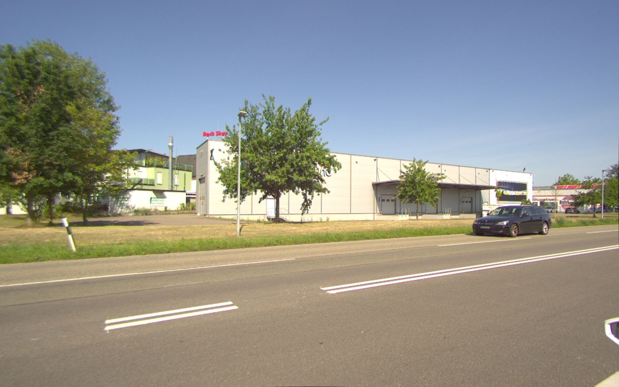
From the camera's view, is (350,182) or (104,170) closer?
(104,170)

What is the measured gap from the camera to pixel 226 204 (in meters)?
37.3

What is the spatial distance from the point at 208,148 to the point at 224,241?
27.8 meters

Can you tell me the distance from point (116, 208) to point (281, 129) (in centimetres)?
3567

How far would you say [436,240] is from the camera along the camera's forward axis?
485 inches

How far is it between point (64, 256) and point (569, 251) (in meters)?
14.1

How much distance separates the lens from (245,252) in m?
9.41

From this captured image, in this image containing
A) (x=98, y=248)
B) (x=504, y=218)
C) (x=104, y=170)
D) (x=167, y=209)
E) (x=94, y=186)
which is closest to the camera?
(x=98, y=248)

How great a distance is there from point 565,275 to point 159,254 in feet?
32.4

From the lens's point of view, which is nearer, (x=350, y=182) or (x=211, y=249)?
(x=211, y=249)

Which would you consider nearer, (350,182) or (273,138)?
(273,138)

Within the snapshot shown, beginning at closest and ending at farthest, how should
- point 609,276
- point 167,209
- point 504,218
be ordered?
point 609,276, point 504,218, point 167,209

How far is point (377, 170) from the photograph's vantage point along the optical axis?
4927 cm

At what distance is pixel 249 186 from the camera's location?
1994 centimetres

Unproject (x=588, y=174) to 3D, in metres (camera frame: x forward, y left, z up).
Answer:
(46.75, -40.73, 3.04)

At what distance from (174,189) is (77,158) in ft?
101

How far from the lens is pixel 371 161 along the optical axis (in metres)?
48.6

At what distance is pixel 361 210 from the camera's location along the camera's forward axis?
156 feet

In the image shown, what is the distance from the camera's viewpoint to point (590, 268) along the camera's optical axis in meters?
6.92

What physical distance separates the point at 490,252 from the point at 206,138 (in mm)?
33277

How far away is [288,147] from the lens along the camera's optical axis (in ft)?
77.1

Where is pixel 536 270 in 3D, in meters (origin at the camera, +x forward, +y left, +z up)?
(6.63, -4.69, -1.49)

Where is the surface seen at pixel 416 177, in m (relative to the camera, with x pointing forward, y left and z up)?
(28.84, -9.49, 1.59)
